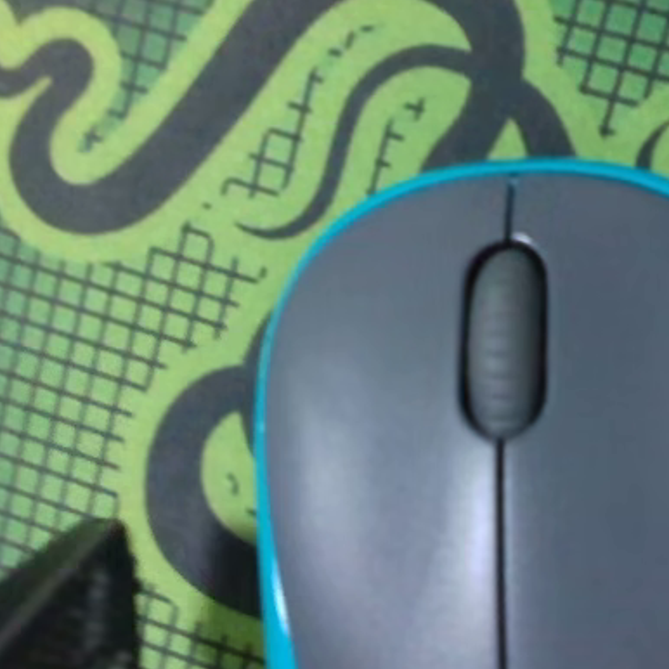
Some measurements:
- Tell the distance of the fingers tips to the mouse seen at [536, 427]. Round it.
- 3 centimeters.
